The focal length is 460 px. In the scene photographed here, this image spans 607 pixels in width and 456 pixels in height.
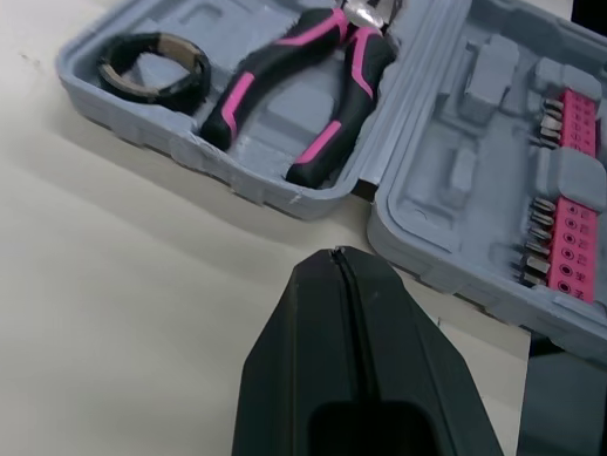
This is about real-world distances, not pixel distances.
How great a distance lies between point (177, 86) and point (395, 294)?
5.23 inches

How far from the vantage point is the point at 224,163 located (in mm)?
158

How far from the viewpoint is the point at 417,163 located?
18.9 cm

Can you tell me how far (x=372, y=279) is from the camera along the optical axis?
0.078 m

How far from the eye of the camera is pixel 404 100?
0.657 ft

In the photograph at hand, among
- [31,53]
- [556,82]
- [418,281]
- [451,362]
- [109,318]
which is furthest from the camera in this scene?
[556,82]

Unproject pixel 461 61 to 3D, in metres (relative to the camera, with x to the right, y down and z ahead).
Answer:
(0.079, -0.084, 0.231)

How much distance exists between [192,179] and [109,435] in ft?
0.297

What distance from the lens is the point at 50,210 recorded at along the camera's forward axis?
0.156 meters

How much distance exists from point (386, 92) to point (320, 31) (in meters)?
0.041

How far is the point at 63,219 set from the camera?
0.155 meters

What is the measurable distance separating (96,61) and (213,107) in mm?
49

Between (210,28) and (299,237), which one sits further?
(210,28)

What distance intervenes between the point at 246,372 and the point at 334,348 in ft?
0.050

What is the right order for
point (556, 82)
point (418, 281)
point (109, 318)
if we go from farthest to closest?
1. point (556, 82)
2. point (418, 281)
3. point (109, 318)

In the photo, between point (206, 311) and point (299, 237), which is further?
point (299, 237)

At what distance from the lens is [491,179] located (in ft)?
0.648

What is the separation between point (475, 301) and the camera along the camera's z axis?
6.41 inches

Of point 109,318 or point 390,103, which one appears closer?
point 109,318

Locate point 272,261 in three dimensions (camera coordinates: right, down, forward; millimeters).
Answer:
(-11, 12, 164)

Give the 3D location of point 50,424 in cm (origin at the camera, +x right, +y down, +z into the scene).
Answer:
(-6.9, 5.4, 12.5)

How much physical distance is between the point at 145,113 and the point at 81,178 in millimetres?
34

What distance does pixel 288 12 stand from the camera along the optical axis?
0.232 m
